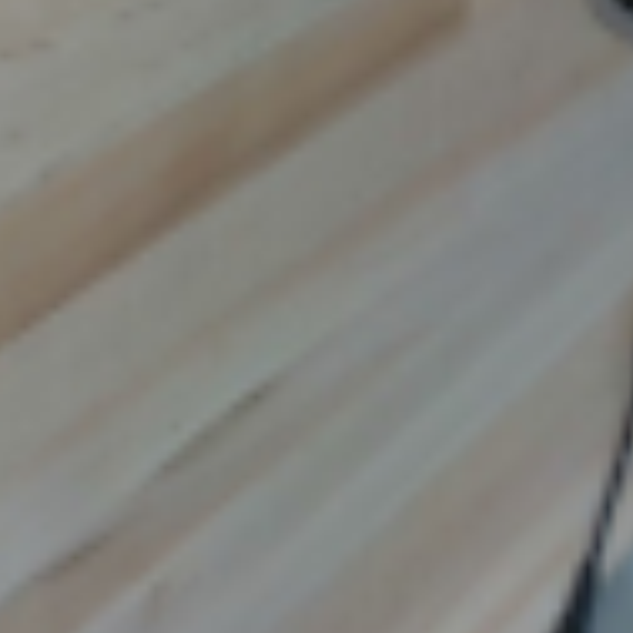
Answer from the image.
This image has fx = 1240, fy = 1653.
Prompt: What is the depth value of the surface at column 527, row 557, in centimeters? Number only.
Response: 75.1

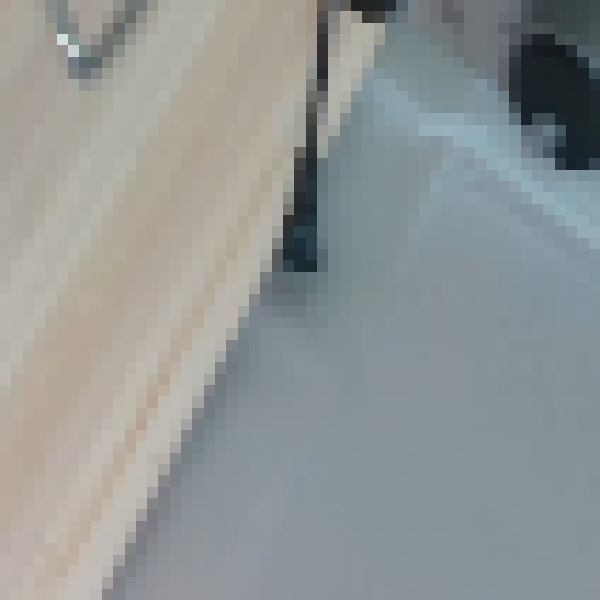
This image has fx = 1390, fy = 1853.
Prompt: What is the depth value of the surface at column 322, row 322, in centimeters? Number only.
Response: 78.3

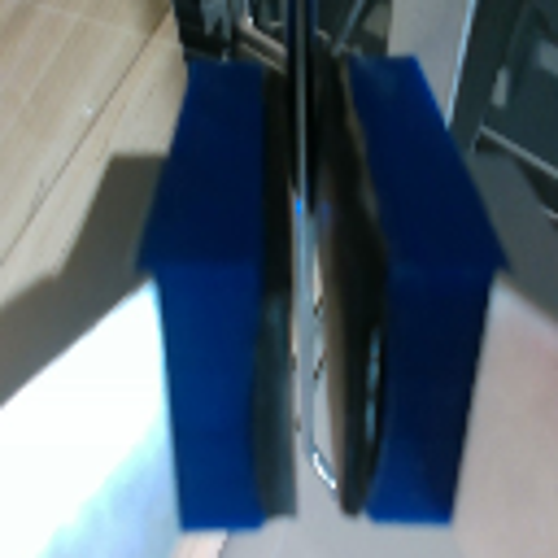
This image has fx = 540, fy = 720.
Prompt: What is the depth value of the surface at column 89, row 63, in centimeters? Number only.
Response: 18.8

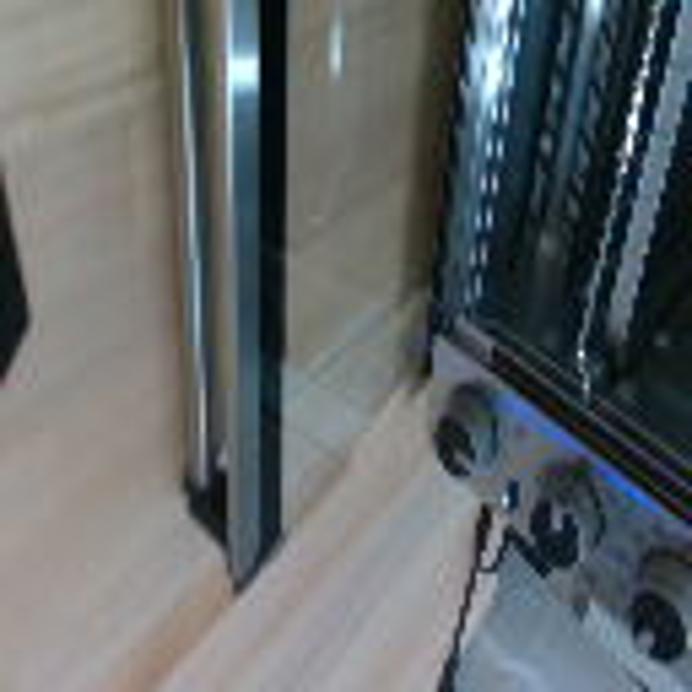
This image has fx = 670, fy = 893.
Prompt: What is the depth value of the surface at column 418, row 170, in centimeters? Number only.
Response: 37.6

